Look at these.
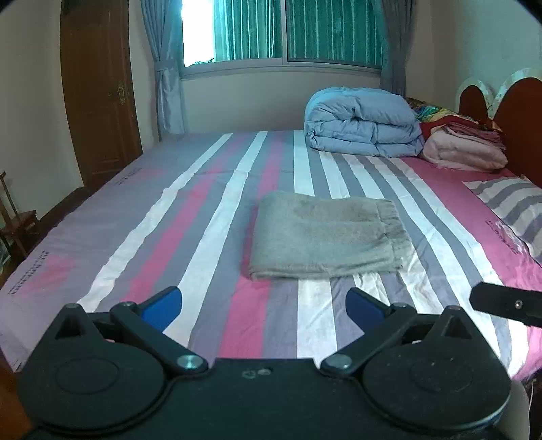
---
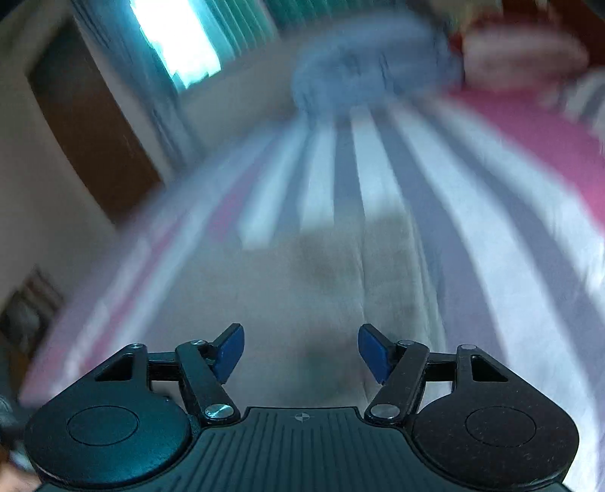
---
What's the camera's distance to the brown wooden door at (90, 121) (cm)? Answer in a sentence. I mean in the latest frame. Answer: The brown wooden door at (90, 121) sits about 153.7 cm away.
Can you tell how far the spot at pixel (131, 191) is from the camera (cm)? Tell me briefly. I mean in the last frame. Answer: Roughly 191.5 cm.
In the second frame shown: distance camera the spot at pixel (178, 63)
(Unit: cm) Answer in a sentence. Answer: It's 149.8 cm away.
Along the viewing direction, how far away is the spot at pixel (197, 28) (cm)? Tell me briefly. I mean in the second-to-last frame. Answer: About 153.3 cm from the camera.
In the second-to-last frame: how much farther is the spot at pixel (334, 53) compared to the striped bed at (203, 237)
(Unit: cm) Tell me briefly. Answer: 103.8 cm behind.
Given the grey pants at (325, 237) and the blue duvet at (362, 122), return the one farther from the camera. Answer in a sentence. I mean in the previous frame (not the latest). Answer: My answer is the blue duvet.
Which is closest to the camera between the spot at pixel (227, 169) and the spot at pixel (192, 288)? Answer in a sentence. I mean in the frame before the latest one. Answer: The nearer one is the spot at pixel (192, 288).
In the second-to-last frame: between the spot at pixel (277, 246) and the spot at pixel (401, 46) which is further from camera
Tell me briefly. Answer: The spot at pixel (401, 46), I'd say.
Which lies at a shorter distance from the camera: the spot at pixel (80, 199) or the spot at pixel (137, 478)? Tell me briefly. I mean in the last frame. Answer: The spot at pixel (137, 478).
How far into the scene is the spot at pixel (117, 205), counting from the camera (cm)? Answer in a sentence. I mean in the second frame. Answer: I'd say 197.3 cm.
